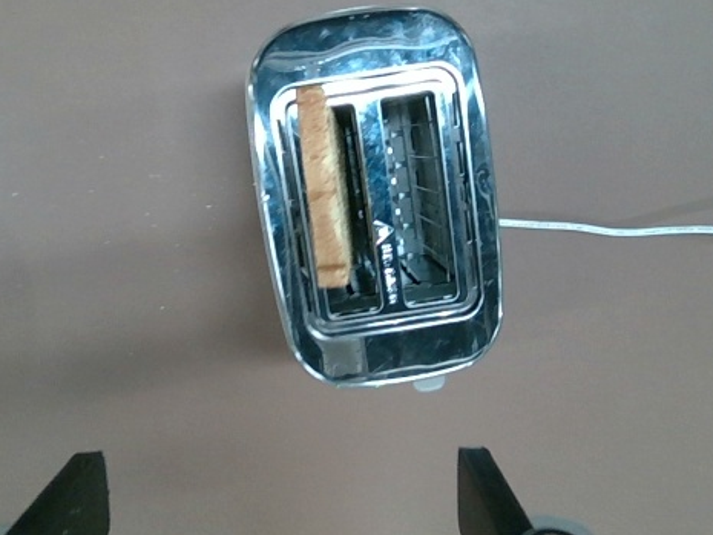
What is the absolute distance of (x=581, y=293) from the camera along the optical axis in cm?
59.9

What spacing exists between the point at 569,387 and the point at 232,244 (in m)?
0.368

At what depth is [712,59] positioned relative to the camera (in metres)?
0.561

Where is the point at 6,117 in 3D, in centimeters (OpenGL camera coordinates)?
(-32.0, 13.7, -51.7)

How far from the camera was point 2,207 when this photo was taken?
1.751ft

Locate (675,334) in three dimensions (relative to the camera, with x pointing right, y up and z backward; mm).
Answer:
(321, -67, -617)

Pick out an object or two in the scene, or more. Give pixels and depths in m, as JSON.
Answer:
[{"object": "bread", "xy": [324, 206], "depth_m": 0.338}, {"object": "toaster", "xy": [373, 333], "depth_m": 0.407}]

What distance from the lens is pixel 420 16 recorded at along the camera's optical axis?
0.364 m

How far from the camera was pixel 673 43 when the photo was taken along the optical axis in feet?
1.822

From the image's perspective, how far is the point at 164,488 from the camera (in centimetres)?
60.4

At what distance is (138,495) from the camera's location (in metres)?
0.604

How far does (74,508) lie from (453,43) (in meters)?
0.329

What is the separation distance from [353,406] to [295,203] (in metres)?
0.288

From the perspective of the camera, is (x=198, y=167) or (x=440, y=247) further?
(x=198, y=167)

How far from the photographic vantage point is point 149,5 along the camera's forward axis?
50.8 cm

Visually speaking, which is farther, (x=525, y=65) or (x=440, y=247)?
(x=525, y=65)

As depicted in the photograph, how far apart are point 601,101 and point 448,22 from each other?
0.850 feet

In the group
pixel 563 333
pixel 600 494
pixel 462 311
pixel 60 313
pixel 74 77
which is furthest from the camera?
pixel 600 494
